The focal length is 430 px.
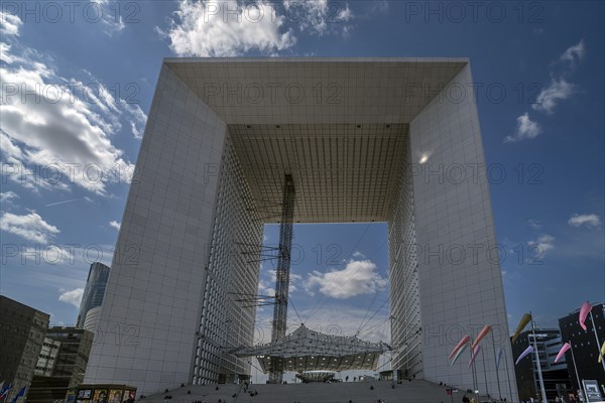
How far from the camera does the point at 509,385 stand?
121 feet

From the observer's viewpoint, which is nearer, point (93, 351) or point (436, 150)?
point (93, 351)

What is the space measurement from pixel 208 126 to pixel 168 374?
29.2 m

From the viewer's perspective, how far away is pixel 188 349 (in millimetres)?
44844

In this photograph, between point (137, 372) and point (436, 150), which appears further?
point (436, 150)

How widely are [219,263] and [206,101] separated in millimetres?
20888

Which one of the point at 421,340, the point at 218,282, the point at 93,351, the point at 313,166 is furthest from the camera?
the point at 313,166

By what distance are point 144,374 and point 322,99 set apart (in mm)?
36104

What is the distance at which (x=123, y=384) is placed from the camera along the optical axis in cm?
3834

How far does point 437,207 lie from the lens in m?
49.0

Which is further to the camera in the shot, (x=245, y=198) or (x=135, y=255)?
(x=245, y=198)

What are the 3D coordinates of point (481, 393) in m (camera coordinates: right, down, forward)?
(15.71, 16.86, 38.06)

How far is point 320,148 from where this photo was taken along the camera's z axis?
63.2 meters

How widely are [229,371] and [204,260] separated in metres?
20.5

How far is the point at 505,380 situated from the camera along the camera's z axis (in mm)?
37500

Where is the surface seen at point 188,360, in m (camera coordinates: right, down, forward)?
(-11.73, 16.28, 44.47)

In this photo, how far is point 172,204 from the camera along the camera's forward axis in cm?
4803

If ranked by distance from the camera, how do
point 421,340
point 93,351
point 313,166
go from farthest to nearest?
point 313,166 → point 421,340 → point 93,351

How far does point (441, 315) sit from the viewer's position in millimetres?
44375

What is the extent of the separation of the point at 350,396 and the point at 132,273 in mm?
23687

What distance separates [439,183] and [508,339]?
18.4 meters

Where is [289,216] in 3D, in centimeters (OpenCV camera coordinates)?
(-220, 255, 7562)

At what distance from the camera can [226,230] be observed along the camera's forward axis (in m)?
60.1
